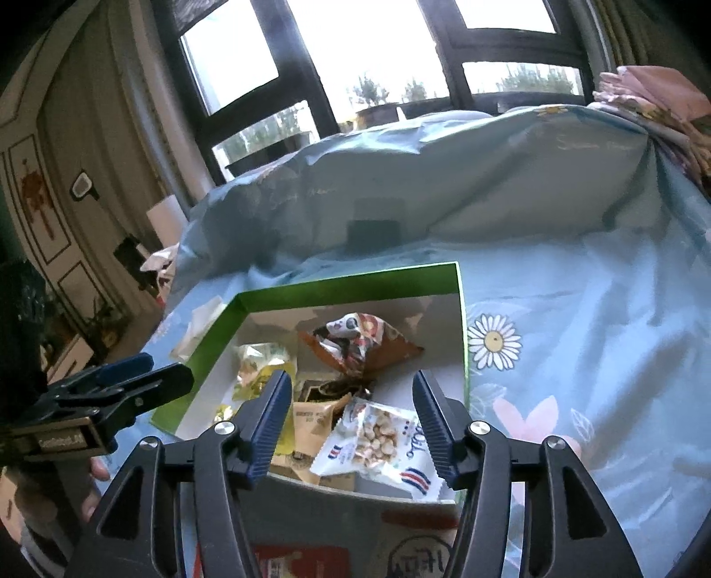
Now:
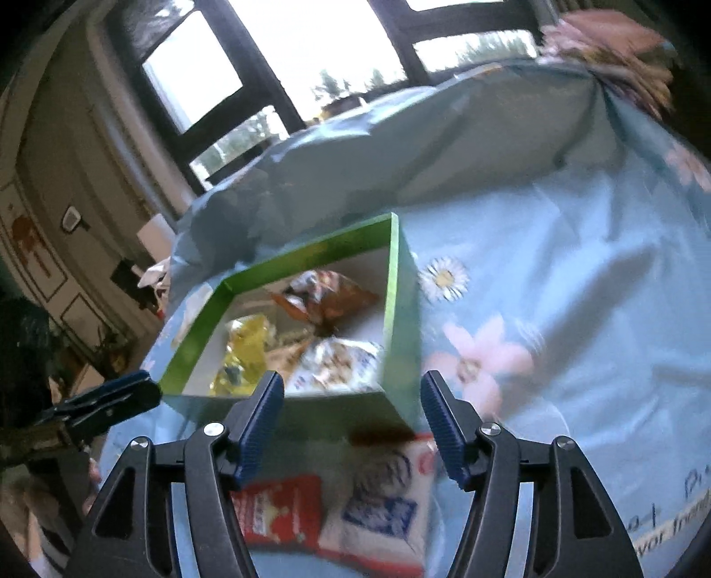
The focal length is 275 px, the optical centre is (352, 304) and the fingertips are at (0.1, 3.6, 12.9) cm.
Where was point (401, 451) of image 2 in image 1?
[444, 539]
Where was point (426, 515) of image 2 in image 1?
out of view
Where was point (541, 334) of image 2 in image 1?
[592, 428]
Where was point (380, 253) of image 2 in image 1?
[430, 300]
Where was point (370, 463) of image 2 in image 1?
[407, 545]
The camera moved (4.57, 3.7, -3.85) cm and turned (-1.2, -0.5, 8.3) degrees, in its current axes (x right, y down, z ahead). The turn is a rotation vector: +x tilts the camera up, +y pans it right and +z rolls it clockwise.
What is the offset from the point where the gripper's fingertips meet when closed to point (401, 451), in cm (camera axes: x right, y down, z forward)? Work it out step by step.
Same point in image 1: (444, 539)
Lens distortion: too large to triangulate
Depth by eye ≈ 15.6 cm
Right of the camera ≈ 3.1 cm
Down from the camera ≈ 9.4 cm
From the fingertips = (right, down, depth) − fingertips = (3.1, 9.4, 15.6) − (0.1, 3.6, 12.9) = (3.0, 5.8, 2.7) cm
Between the fingers? no
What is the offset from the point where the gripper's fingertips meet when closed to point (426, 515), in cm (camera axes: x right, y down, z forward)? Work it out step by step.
Same point in image 1: out of view, so can't triangulate
Depth by eye ≈ 11.4 cm
Right of the camera ≈ 4.1 cm
Down from the camera ≈ 11.6 cm
From the fingertips = (right, down, depth) − fingertips = (4.1, 11.6, 11.4) − (0.1, 3.6, 12.9) = (4.0, 8.0, -1.5) cm
Between the fingers? no
